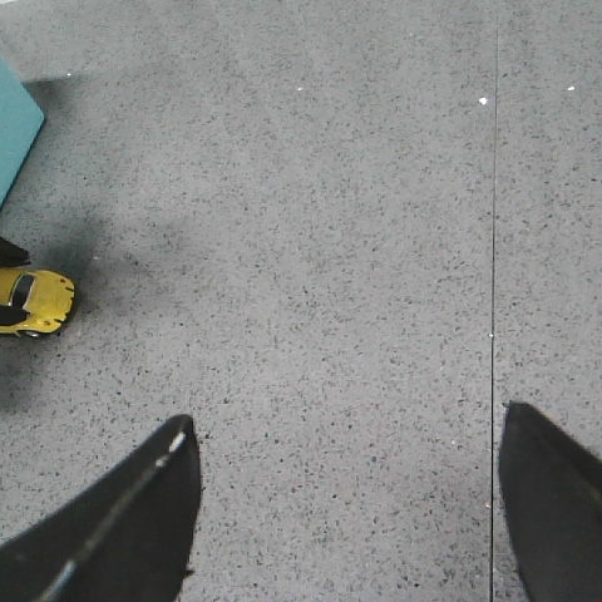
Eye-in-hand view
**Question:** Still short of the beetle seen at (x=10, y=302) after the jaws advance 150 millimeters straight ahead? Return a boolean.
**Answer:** True

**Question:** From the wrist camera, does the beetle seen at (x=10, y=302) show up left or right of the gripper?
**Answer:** Left

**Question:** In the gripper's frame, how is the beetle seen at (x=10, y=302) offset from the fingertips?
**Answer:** Left: 227 millimeters, down: 84 millimeters and forward: 283 millimeters

